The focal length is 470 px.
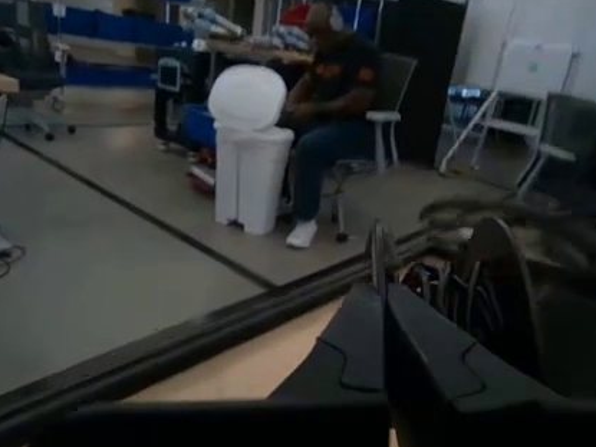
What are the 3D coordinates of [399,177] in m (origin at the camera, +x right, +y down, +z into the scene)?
(0.980, -0.438, 4.375)

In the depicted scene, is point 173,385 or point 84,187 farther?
point 84,187

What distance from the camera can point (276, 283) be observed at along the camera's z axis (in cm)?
223.8

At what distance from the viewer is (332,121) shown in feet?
8.962

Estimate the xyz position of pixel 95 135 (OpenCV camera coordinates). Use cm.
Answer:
(-187.2, -81.6, 452.7)

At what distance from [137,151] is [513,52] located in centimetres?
354.3

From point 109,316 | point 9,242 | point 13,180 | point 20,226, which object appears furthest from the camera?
point 13,180

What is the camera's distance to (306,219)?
8.861 feet

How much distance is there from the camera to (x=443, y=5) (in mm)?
4250

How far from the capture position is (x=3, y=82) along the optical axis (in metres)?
1.981

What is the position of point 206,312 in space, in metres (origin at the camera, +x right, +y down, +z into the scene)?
(-0.368, 0.363, 1.937)

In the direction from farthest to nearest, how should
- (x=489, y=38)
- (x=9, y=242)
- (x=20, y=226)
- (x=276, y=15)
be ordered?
(x=276, y=15) → (x=489, y=38) → (x=20, y=226) → (x=9, y=242)

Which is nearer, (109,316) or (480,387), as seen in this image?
(480,387)

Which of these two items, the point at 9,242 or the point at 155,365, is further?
the point at 9,242

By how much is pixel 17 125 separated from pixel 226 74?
2.588 metres

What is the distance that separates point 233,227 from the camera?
2.858m

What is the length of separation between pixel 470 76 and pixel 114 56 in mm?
3845

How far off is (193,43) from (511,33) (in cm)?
286.0

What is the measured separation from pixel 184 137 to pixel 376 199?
1533 millimetres

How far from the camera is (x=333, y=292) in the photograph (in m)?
0.514

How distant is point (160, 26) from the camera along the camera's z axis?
545.5 centimetres

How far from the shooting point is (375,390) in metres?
0.060

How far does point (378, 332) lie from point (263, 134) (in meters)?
2.534
